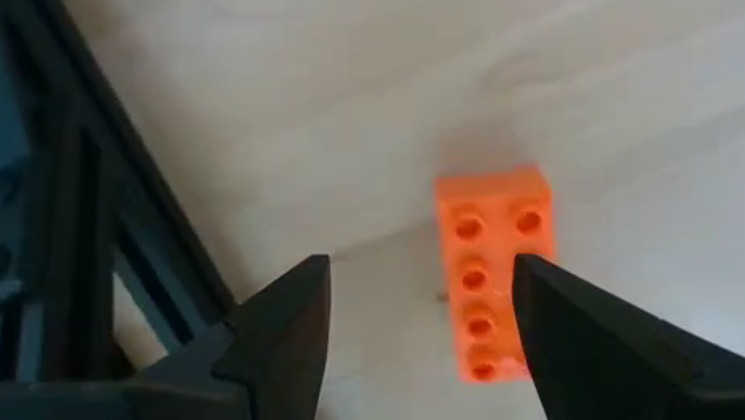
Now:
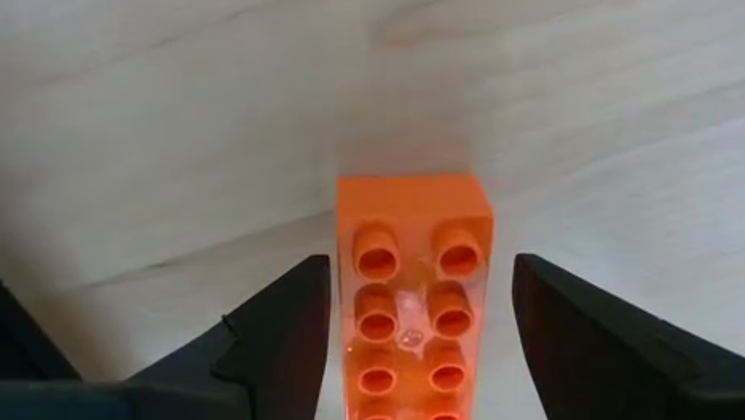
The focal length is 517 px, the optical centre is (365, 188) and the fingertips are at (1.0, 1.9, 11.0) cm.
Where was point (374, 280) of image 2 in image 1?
[468, 245]
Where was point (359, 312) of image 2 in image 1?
[461, 269]
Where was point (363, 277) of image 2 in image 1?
[459, 243]
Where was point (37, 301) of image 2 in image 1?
[240, 287]
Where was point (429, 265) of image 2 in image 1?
[509, 230]
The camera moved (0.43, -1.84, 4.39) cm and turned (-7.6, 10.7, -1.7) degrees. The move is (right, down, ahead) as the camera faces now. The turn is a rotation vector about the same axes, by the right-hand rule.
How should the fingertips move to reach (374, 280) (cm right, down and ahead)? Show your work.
Match in image 1: (468, 245)
Lens distortion: small
Corrected for the turn = (468, 245) rotated by (7.6, -10.7, 1.7) degrees = (369, 177)
Shift in y = 177 - 280 = -103 px
Pixels from centre = 177 - 188 = -11 px
Depth = (focal length × move down - pixels from centre × move ahead) / shift = (517 × (-1.84) - (-11) × 4.39) / (-103) = (-951.28 - (-48.29)) / (-103) = -902.99 / (-103) = 8.8 cm
Right of the camera = (x - centre x) × depth / focal length = (374 - 365) × 8.8 / 517 = 0.2 cm
Down from the camera = (y - centre y) × depth / focal length = (280 - 188) × 8.8 / 517 = 1.6 cm
Offset = (right, down, depth) - fingertips = (0.2, 1.6, 8.8) - (1.0, 1.9, 11.0) = (-0.8, -0.3, -2.2) cm
Would closing now pinch that exact spot? maybe
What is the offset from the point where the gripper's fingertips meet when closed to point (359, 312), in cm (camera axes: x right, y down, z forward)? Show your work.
Match in image 1: (461, 269)
Lens distortion: small
Corrected for the turn = (461, 269) rotated by (7.6, -10.7, 1.7) degrees = (361, 200)
Shift in y = 200 - 312 = -112 px
Pixels from centre = 200 - 188 = 12 px
Depth = (focal length × move down - pixels from centre × move ahead) / shift = (517 × (-1.84) - 12 × 4.39) / (-112) = (-951.28 - 52.68) / (-112) = -1003.96 / (-112) = 9.0 cm
Right of the camera = (x - centre x) × depth / focal length = (359 - 365) × 9.0 / 517 = -0.1 cm
Down from the camera = (y - centre y) × depth / focal length = (312 - 188) × 9.0 / 517 = 2.2 cm
Offset = (right, down, depth) - fingertips = (-0.1, 2.2, 9.0) - (1.0, 1.9, 11.0) = (-1.1, 0.3, -2.0) cm
Would closing now pinch that exact spot? yes
